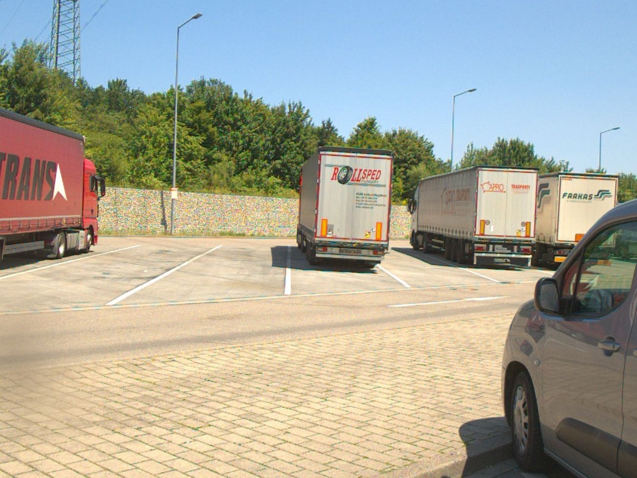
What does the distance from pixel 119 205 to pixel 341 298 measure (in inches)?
1197

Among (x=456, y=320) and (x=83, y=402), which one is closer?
(x=83, y=402)

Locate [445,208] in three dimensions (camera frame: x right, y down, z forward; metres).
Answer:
(6.11, -1.38, 38.01)

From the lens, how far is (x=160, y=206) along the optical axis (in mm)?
48111

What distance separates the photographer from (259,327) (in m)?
12.1

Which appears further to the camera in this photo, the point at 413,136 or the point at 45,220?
the point at 413,136

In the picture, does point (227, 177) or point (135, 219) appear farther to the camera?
point (227, 177)

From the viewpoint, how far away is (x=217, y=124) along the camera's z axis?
56705 mm

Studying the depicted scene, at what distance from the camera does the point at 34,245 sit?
23098mm

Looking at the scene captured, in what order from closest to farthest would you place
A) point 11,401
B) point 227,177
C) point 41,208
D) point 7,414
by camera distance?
point 7,414 < point 11,401 < point 41,208 < point 227,177

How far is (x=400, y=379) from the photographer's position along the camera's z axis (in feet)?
25.2

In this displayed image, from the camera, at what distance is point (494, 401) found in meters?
6.94

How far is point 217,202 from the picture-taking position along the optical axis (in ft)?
169

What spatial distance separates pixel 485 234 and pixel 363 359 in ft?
80.1

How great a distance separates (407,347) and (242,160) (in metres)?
47.8

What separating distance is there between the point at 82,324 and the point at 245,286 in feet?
27.3

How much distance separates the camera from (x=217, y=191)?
2069 inches

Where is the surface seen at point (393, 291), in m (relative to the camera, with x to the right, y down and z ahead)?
(1.93, 1.29, 20.47)

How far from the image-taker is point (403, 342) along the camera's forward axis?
999 cm

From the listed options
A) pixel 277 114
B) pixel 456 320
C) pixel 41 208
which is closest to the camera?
pixel 456 320

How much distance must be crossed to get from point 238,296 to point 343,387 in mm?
10997

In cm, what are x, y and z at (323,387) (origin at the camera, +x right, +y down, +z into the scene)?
(4, 128, 715)

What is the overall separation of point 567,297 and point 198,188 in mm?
48322
